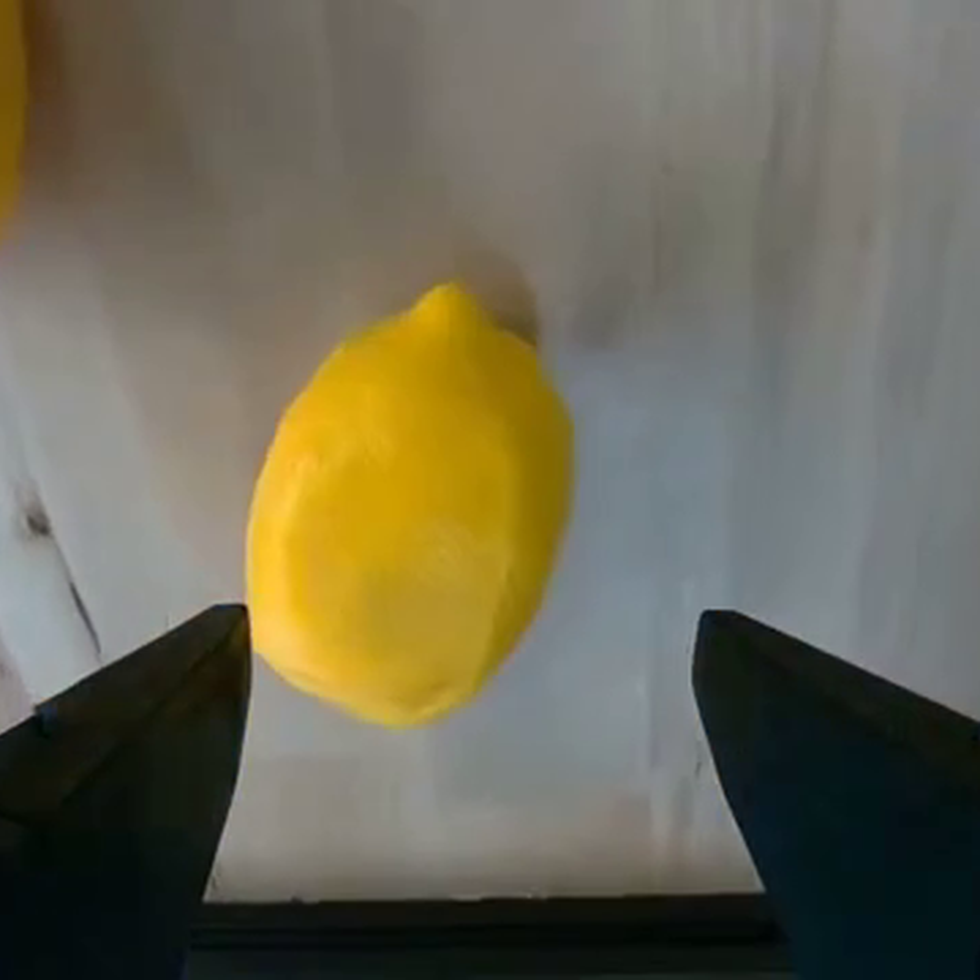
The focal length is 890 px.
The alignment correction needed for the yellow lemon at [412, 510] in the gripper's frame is 0.010 m to the left and 0.016 m up.
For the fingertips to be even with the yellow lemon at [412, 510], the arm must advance 0.008 m.
